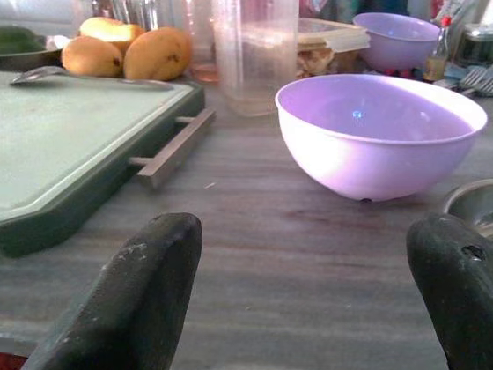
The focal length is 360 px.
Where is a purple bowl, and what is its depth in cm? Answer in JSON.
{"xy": [381, 133], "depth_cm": 28.7}
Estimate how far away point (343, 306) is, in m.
0.175
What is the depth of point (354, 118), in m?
0.292
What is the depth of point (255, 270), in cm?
19.4
